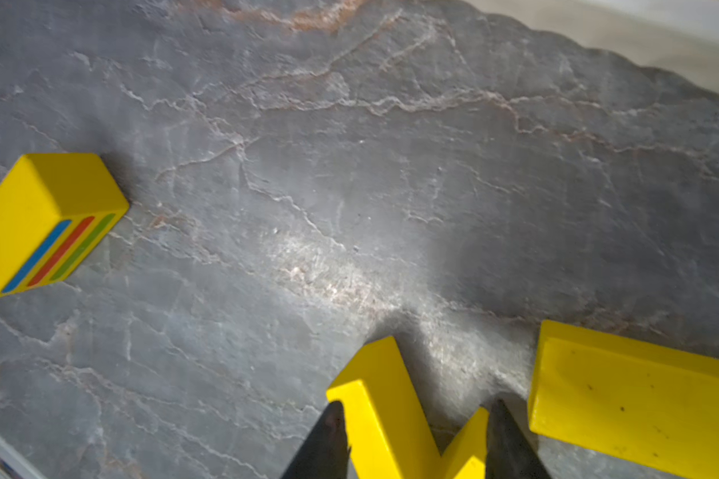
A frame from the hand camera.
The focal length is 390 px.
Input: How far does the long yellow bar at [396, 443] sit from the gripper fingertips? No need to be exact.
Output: 3 cm
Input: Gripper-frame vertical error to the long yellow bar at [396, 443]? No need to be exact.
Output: down by 3 cm
